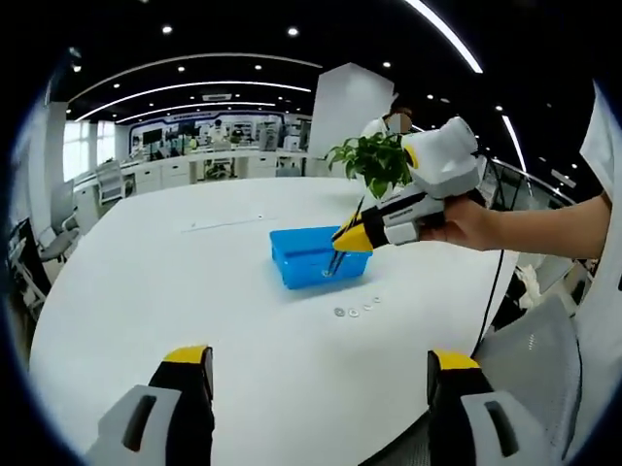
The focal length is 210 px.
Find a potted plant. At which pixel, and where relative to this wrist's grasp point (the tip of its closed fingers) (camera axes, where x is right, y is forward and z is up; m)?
(374, 165), offset (0.183, 0.555, 0.363)

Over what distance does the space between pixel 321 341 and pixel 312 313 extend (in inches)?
2.07

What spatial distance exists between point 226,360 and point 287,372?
75 mm

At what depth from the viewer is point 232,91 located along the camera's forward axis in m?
3.49

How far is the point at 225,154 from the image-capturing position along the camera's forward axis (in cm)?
226.6

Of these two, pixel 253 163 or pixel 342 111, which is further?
pixel 342 111

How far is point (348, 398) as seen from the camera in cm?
18.5

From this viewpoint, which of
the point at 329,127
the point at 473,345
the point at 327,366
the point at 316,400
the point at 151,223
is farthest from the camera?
the point at 329,127

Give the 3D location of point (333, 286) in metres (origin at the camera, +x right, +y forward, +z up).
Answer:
(0.020, 0.354, -0.063)

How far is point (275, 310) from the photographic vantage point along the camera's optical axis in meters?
0.29

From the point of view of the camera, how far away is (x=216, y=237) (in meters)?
0.44

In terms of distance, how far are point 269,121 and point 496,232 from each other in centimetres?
588.3

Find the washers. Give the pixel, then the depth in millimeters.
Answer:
(354, 311), 308 millimeters

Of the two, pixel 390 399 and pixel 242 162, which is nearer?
pixel 390 399

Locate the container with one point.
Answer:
(314, 253)

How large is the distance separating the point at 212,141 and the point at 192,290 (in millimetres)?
4970

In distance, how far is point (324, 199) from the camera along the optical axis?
31.47 inches

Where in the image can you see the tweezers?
[336,260]

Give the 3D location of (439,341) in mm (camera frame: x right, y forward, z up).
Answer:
(185, 262, -143)

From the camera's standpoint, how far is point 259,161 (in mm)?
2344

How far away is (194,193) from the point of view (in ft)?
2.37
